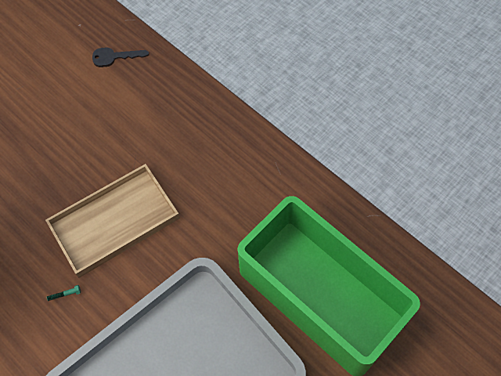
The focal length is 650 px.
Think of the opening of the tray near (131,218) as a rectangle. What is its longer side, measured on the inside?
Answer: 9 centimetres
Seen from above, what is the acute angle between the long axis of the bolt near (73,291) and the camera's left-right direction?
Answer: 18 deg
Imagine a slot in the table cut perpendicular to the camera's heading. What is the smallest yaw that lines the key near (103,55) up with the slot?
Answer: 5 deg
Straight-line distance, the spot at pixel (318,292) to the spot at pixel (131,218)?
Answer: 16 centimetres
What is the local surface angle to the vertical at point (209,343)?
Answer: 90 deg
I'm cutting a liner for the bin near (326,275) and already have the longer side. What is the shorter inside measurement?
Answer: 5 centimetres
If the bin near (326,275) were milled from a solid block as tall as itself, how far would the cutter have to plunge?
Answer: 4 centimetres
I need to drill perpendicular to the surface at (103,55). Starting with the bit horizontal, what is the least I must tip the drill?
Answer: 90 deg
